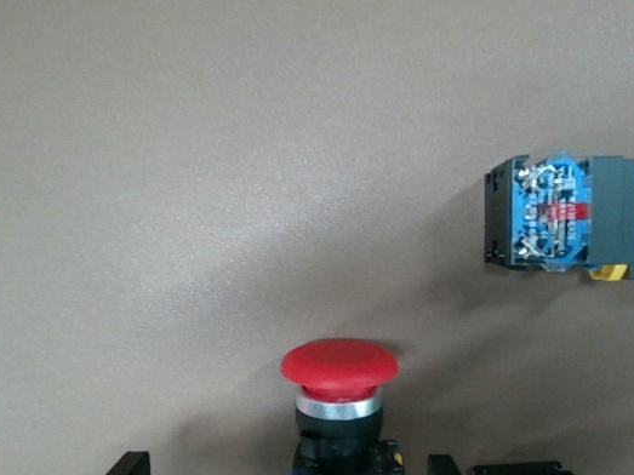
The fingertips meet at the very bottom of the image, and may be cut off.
Do you know how far the fingertips are from the red-capped button at 340,457? Use millimeters. Just the number.
24
